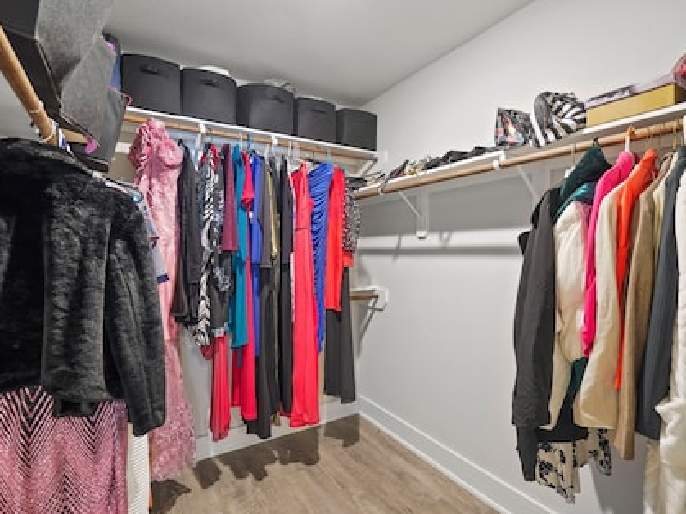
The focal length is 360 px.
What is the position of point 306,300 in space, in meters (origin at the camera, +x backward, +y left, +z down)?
(-2.06, 0.18, 0.24)

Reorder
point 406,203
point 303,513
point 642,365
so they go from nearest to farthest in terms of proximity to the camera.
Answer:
point 642,365 → point 303,513 → point 406,203

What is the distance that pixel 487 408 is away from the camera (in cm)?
172

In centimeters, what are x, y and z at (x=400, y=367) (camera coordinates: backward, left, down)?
(-232, -40, 72)

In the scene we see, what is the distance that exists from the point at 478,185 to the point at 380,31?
3.07 ft

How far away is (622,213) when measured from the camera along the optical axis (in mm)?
895

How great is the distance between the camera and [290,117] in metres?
2.19

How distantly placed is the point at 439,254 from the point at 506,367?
0.69 meters

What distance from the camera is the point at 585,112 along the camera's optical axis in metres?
1.11

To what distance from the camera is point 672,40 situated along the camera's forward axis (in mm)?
1077

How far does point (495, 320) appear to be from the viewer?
169 cm

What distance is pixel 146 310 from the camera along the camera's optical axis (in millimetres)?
1136

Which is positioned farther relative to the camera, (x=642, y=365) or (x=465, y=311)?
(x=465, y=311)

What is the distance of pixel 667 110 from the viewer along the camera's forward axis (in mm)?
878

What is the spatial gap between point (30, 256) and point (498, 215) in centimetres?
169

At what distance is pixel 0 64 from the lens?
654 mm

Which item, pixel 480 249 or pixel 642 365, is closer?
pixel 642 365

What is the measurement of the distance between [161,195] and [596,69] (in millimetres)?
1972

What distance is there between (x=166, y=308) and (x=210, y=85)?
1179 millimetres

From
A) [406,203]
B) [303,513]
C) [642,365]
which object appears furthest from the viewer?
[406,203]

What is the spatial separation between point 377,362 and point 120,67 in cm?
224

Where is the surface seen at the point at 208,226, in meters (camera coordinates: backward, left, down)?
(-1.81, 0.63, -0.15)

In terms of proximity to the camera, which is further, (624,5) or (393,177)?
(393,177)
